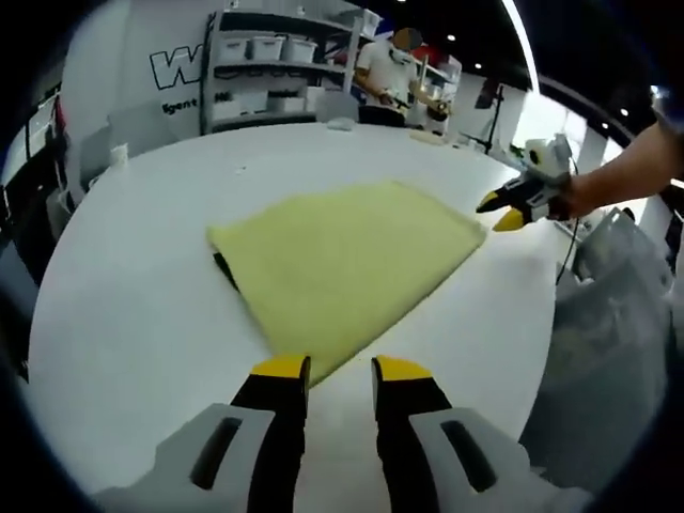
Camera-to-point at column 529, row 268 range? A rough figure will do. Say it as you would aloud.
Twenty-nine centimetres
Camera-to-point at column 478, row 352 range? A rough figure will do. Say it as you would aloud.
Seventeen centimetres
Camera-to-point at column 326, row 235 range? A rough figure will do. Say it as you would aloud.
Twenty-seven centimetres
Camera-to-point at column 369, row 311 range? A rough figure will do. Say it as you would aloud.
Nineteen centimetres
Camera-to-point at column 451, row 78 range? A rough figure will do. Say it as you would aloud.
Three hundred eighteen centimetres
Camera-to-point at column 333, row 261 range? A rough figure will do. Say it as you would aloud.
Twenty-four centimetres
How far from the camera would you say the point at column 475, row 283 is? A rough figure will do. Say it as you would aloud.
Twenty-four centimetres
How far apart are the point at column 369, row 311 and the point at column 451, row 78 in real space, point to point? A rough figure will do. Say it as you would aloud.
Five hundred eighteen centimetres
